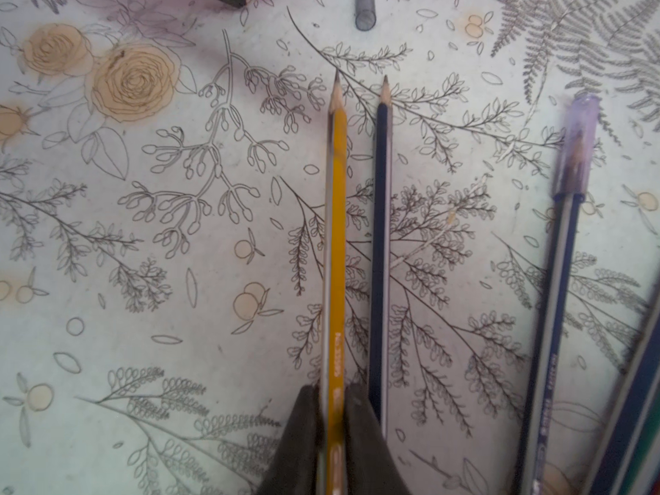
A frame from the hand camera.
The navy pencil located at (382, 234) lies at roughly 112 millimeters from the camera.
The actual distance between the violet cover located at (578, 142) and the bare yellow pencil located at (338, 214) is close to 107 millimeters.
The navy pencil located at (382, 234) lies at a distance from point (569, 104) of about 110 millimeters.
Relative to the camera, the bare yellow pencil located at (338, 214) sits at a depth of 113 millimeters.
The camera is separated from point (24, 72) by 125 millimeters.
